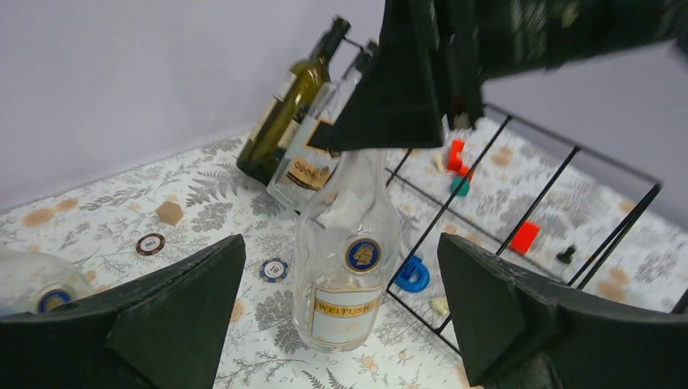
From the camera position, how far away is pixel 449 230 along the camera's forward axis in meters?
0.568

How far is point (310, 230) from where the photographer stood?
0.260m

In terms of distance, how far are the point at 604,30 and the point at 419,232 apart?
425 mm

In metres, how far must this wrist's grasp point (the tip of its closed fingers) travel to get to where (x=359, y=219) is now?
0.105

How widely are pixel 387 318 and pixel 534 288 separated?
0.393 metres

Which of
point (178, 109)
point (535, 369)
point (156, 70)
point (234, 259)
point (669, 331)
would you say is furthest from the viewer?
point (178, 109)

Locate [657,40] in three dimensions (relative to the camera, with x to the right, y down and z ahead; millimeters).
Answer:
(142, -72, 157)

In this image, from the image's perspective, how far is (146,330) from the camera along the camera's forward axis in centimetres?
7.5

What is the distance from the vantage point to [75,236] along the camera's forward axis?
1.695ft

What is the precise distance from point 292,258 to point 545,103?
0.609 metres

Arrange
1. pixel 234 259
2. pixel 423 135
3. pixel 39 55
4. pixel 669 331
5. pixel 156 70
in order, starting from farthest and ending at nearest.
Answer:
1. pixel 156 70
2. pixel 39 55
3. pixel 423 135
4. pixel 234 259
5. pixel 669 331

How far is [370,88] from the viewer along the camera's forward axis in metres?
0.204

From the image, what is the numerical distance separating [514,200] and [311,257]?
49.3 cm

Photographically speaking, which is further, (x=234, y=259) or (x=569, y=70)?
(x=569, y=70)

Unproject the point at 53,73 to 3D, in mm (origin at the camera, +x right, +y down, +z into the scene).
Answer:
(-414, -177, 488)

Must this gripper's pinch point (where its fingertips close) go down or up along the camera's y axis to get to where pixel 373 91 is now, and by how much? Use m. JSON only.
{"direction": "up", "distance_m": 0.081}

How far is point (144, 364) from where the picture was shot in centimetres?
7.5

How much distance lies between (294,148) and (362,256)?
317 mm

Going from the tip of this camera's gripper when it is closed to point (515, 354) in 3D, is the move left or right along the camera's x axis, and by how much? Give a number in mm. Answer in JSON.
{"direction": "right", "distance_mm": 44}

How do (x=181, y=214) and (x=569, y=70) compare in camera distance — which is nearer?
(x=181, y=214)

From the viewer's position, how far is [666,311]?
0.485 metres

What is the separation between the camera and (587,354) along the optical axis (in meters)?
0.060

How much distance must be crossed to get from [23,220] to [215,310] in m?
0.613

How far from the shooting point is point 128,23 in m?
0.504

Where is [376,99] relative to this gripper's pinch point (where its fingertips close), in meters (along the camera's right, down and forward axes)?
(0.021, -0.077, 0.056)

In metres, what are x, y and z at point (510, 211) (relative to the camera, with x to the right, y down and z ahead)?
(0.288, 0.024, 0.606)
